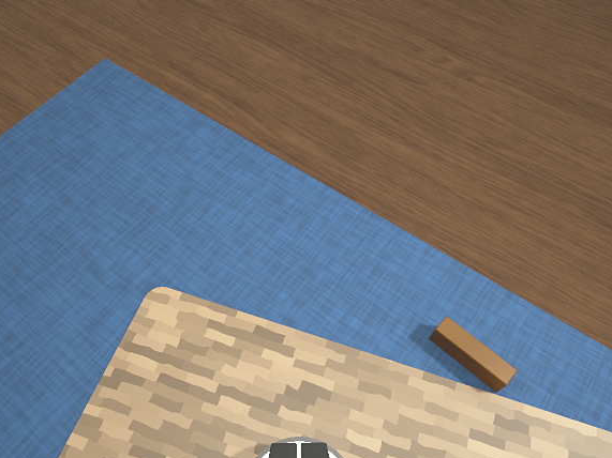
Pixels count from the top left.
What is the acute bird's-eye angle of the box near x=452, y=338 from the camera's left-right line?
43 deg
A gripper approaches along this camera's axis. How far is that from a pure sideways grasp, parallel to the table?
58 deg
